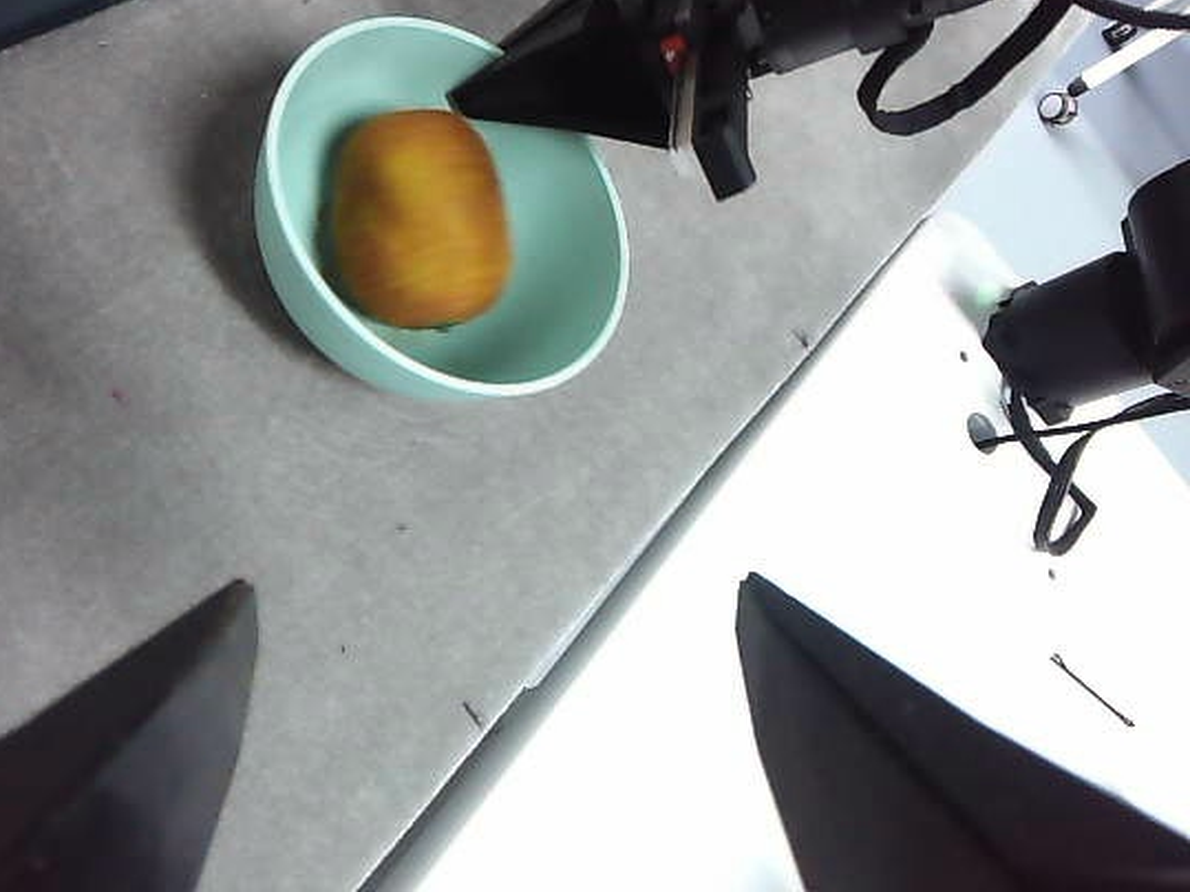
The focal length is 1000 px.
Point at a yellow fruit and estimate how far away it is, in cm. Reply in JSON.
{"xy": [418, 202], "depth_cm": 29.7}
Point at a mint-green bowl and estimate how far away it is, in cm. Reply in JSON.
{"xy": [555, 319], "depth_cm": 31.8}
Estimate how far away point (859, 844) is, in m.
0.089
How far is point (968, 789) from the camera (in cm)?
7.5
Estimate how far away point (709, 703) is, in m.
0.349
